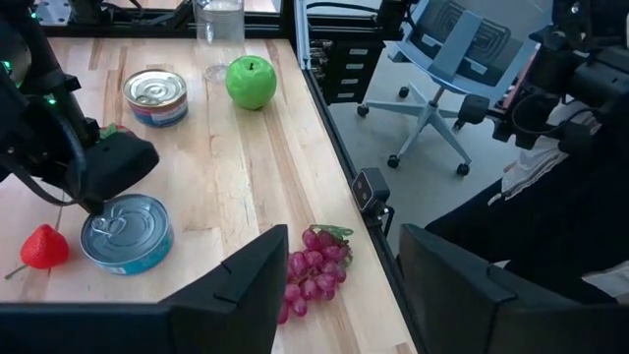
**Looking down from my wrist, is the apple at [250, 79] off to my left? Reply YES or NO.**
YES

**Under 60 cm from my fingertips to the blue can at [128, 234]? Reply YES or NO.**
YES

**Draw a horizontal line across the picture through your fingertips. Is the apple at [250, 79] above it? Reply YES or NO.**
YES.

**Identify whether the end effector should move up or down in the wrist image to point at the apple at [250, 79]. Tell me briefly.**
Up.

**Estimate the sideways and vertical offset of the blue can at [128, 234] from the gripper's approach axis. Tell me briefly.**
Go 21.1 cm left and 11.3 cm down.

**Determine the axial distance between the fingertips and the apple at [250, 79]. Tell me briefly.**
The apple at [250, 79]: 40.6 cm.

